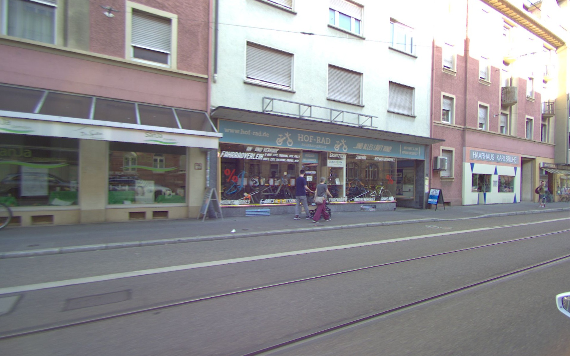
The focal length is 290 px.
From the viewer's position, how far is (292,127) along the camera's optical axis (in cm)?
1233

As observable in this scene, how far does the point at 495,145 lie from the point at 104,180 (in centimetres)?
2432

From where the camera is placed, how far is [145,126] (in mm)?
8075

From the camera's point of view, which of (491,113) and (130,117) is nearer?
(130,117)

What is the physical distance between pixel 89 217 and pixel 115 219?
66cm

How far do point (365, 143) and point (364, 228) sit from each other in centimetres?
619

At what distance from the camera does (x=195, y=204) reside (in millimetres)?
10330

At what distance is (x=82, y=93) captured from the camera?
8.55m

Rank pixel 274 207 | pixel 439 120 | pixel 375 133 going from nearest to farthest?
pixel 274 207, pixel 375 133, pixel 439 120

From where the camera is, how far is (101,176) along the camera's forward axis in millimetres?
8875

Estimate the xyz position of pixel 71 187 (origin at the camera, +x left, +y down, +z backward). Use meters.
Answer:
(6.56, 0.20, -8.89)

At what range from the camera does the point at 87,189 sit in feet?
28.5

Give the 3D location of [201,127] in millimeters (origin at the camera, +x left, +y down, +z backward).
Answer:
(2652, -1583, -9061)

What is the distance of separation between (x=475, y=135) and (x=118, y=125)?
69.0 feet

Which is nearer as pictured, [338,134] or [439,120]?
[338,134]

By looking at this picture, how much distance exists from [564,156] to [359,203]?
25041 millimetres

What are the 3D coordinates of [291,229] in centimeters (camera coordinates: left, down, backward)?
(-14, 144, -888)

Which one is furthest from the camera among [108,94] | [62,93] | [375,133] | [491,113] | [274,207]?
[491,113]

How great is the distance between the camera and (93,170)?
8745 millimetres

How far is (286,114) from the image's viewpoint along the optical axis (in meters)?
12.1

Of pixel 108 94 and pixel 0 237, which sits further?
pixel 108 94

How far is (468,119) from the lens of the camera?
762 inches

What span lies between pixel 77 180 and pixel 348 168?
17292mm
